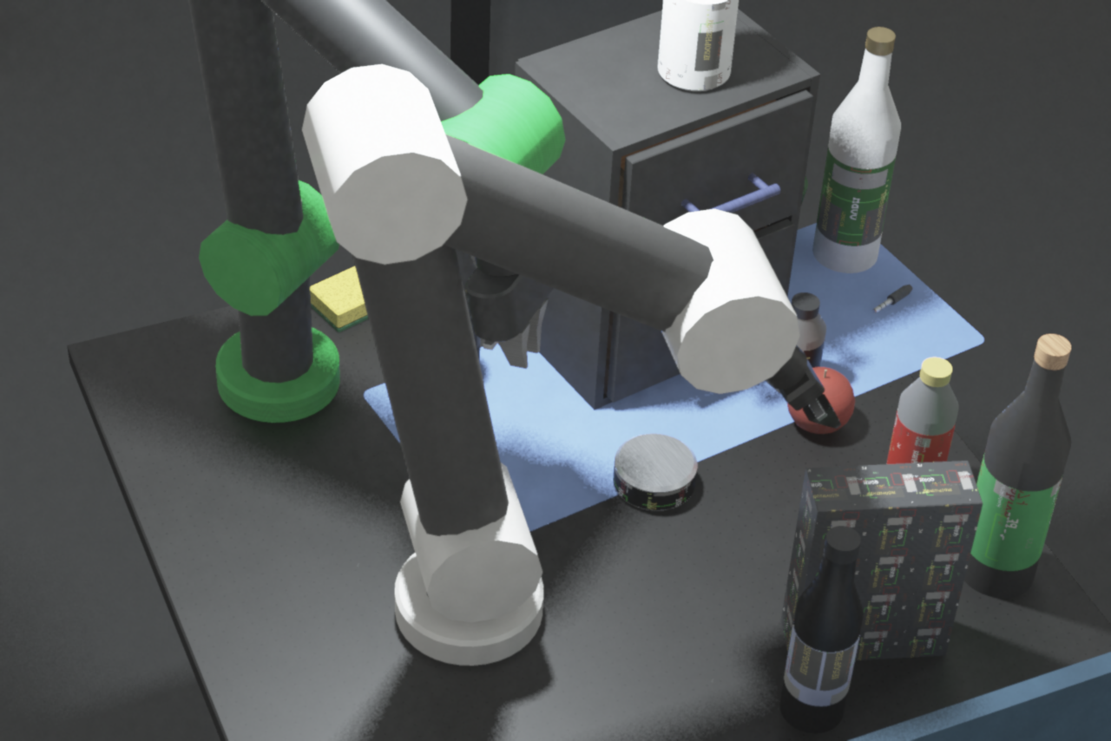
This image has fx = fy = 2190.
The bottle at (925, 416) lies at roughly 7.2 ft from the camera.
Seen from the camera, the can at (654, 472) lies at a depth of 7.3 ft.
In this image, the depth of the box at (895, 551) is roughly 6.6 ft.
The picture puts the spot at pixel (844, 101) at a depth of 7.9 ft.
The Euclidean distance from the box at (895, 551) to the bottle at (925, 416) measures 0.7 ft.
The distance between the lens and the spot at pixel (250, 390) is 7.5 ft.
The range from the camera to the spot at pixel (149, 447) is 7.5 ft.
